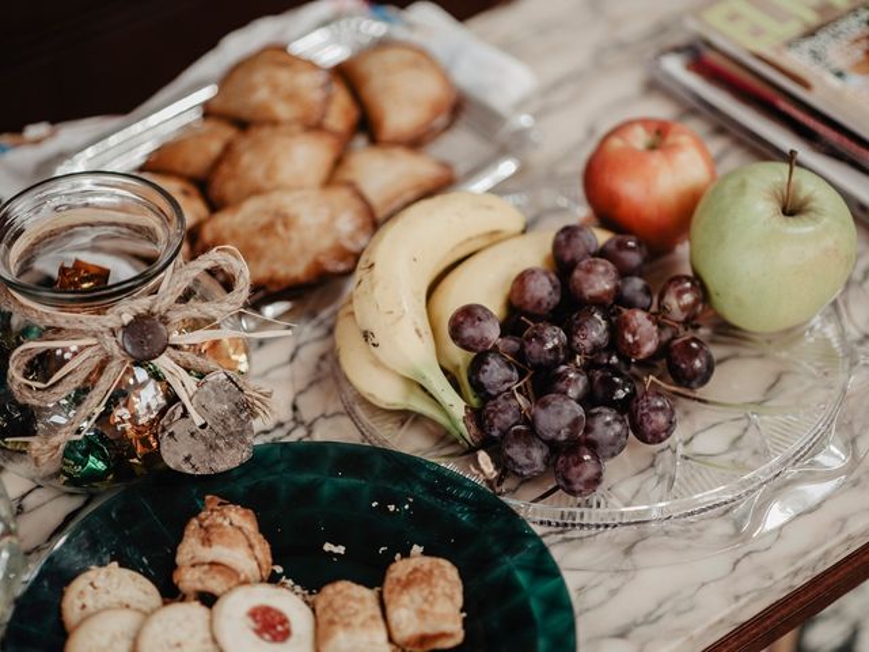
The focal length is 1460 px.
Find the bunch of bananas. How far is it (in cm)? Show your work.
Pixel: (417, 326)
Edges: (379, 405), (485, 196)
Apparent size = sqrt((485 - 379)^2 + (405 - 196)^2) = 234 px
Actual size: about 14.2 cm
Depth = focal length * actual size / apparent size = 1460 * 14.2 / 234 = 88.6 cm
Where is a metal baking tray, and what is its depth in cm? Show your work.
Pixel: (331, 44)
Edges: (50, 162), (531, 117)
Apparent size = sqrt((531 - 50)^2 + (162 - 117)^2) = 483 px
Actual size: about 36.5 cm
Depth = focal length * actual size / apparent size = 1460 * 36.5 / 483 = 110.3 cm
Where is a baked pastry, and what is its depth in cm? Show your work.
Pixel: (293, 234)
Edges: (197, 242), (374, 227)
Apparent size = sqrt((374 - 197)^2 + (242 - 227)^2) = 178 px
Actual size: about 11.8 cm
Depth = focal length * actual size / apparent size = 1460 * 11.8 / 178 = 96.8 cm
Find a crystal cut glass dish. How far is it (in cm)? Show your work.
Pixel: (709, 417)
Edges: (371, 442), (843, 397)
Apparent size = sqrt((843 - 371)^2 + (442 - 397)^2) = 474 px
Actual size: about 28.6 cm
Depth = focal length * actual size / apparent size = 1460 * 28.6 / 474 = 88.1 cm
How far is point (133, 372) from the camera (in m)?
0.811
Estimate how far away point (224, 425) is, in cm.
81.8
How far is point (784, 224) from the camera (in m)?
0.880
